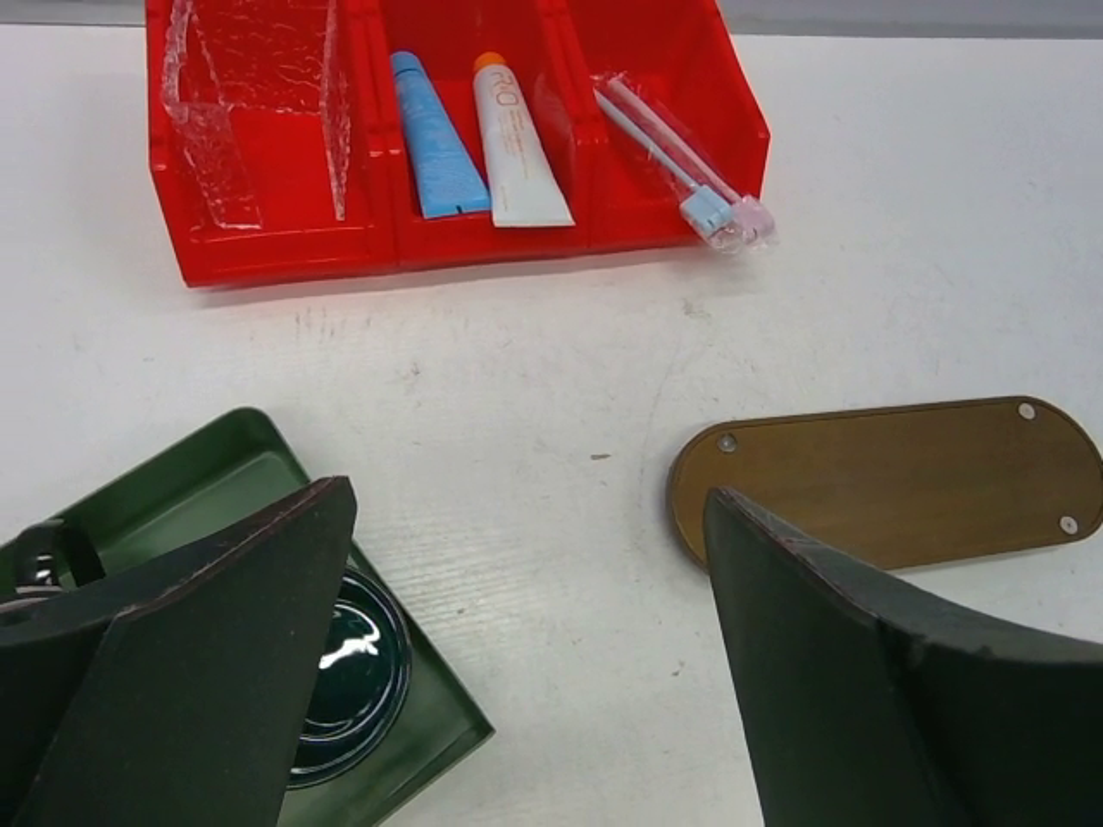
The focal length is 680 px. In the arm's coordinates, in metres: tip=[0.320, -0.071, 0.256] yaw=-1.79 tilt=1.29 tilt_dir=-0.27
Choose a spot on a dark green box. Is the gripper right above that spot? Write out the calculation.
Dark green box: pixel (224, 466)
Going straight down, the gripper lands at: (462, 621)
Error right in the image: about -0.135 m
Error up in the image: about 0.076 m
Image right, in the arm's axes = (cos(yaw), sin(yaw)) = (cos(-1.79), sin(-1.79)) = (-0.217, -0.976)
Image up, in the arm's axes = (-sin(yaw), cos(yaw)) = (0.976, -0.217)
Move = error right * image right + error up * image up = -0.135 * (-0.217, -0.976) + 0.076 * (0.976, -0.217) = (0.103, 0.115) m
Target = tip + move = (0.320, -0.071) + (0.103, 0.115) = (0.423, 0.044) m
Distance to move = sqrt(0.103^2 + 0.115^2) = 0.154 m
Lined up (within 0.02 m)? 0.154 >= 0.02, so no
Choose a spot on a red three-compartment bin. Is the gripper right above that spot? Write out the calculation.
Red three-compartment bin: pixel (259, 259)
Going straight down, the gripper lands at: (462, 621)
Error right in the image: about -0.130 m
Error up in the image: about 0.190 m
Image right, in the arm's axes = (cos(yaw), sin(yaw)) = (cos(-1.79), sin(-1.79)) = (-0.217, -0.976)
Image up, in the arm's axes = (-sin(yaw), cos(yaw)) = (0.976, -0.217)
Move = error right * image right + error up * image up = -0.130 * (-0.217, -0.976) + 0.190 * (0.976, -0.217) = (0.214, 0.086) m
Target = tip + move = (0.320, -0.071) + (0.214, 0.086) = (0.534, 0.015) m
Distance to move = sqrt(0.214^2 + 0.086^2) = 0.231 m
Lined up (within 0.02 m)? 0.231 >= 0.02, so no
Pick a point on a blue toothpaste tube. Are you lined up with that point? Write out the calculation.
Blue toothpaste tube: pixel (435, 155)
Going straight down, the gripper lands at: (462, 621)
Error right in the image: about -0.038 m
Error up in the image: about 0.271 m
Image right, in the arm's axes = (cos(yaw), sin(yaw)) = (cos(-1.79), sin(-1.79)) = (-0.217, -0.976)
Image up, in the arm's axes = (-sin(yaw), cos(yaw)) = (0.976, -0.217)
Move = error right * image right + error up * image up = -0.038 * (-0.217, -0.976) + 0.271 * (0.976, -0.217) = (0.273, -0.022) m
Target = tip + move = (0.320, -0.071) + (0.273, -0.022) = (0.593, -0.093) m
Distance to move = sqrt(0.273^2 + (-0.022)^2) = 0.274 m
Lined up (within 0.02 m)? 0.274 >= 0.02, so no
